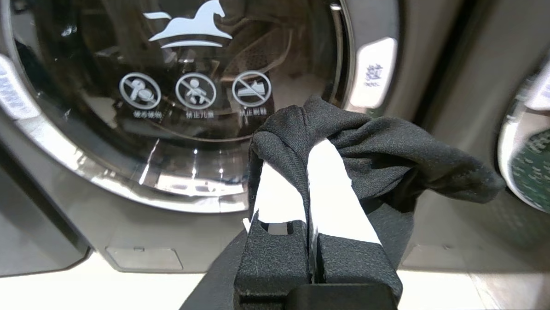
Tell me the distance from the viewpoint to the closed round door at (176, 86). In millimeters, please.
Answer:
Roughly 393 millimeters from the viewpoint.
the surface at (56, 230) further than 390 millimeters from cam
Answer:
Yes
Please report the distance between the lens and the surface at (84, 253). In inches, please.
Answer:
Depth: 31.0 inches.
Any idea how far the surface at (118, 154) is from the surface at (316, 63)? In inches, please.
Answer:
roughly 13.2 inches
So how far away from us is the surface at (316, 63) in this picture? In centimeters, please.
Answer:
About 38.5 centimeters.
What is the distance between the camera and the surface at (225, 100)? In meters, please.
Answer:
The depth is 0.412 meters.
